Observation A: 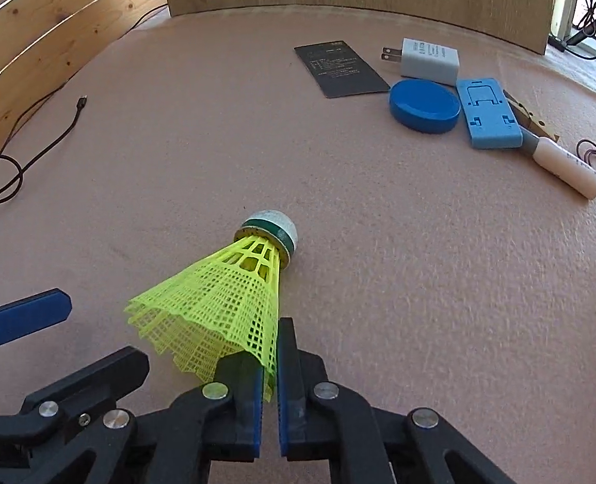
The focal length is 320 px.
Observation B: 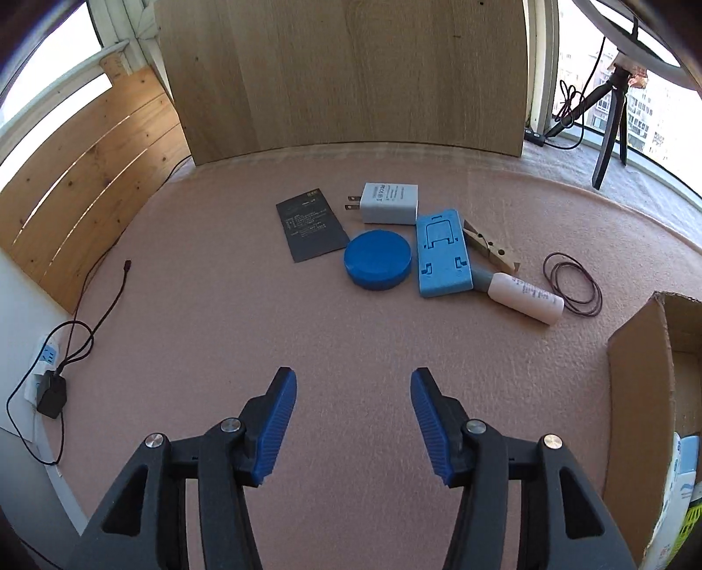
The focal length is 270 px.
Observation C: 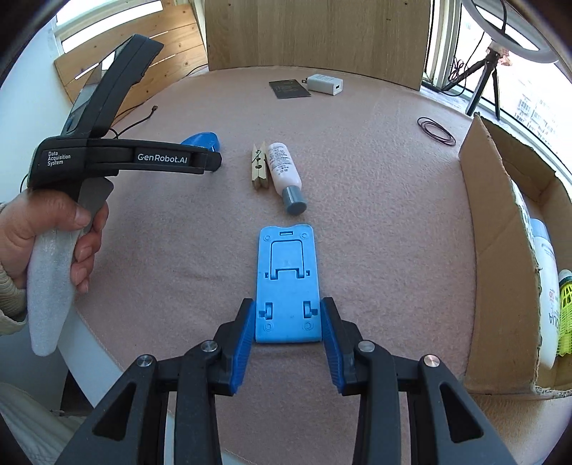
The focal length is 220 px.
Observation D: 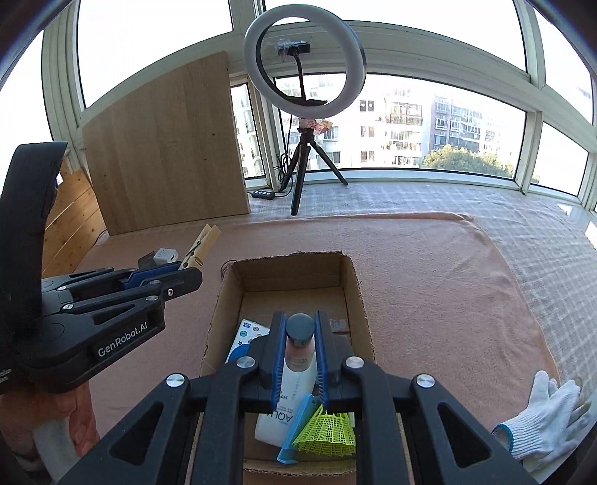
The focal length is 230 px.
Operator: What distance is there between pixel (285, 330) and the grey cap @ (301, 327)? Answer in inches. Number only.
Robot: 0.3
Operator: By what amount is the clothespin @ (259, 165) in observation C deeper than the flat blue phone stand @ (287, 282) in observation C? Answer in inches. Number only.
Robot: 2.0
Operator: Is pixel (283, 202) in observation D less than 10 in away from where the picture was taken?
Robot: no
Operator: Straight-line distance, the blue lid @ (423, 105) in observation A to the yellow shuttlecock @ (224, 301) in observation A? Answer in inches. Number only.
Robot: 6.8
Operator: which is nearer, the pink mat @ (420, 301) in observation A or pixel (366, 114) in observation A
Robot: pink mat @ (420, 301) in observation A
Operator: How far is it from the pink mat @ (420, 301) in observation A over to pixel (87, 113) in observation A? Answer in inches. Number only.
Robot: 13.9
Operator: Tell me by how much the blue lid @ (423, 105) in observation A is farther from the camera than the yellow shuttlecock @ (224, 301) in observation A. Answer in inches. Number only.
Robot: 2.9
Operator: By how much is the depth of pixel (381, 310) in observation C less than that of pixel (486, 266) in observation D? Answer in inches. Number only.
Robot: 7.9
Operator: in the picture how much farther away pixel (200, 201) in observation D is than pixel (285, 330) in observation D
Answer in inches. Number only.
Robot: 16.8
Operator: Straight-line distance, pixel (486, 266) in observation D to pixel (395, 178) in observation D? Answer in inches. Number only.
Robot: 14.5
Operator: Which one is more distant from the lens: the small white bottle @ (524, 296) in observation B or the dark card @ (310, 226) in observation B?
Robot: dark card
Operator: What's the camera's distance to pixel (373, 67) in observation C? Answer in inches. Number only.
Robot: 12.4
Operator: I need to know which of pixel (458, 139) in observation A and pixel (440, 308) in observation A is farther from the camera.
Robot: pixel (458, 139) in observation A
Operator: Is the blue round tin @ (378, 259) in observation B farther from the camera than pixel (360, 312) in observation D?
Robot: no
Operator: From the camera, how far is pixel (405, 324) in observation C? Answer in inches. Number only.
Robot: 4.5
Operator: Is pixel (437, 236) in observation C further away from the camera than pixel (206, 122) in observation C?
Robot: no
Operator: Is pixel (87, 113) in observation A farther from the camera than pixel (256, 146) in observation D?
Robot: no
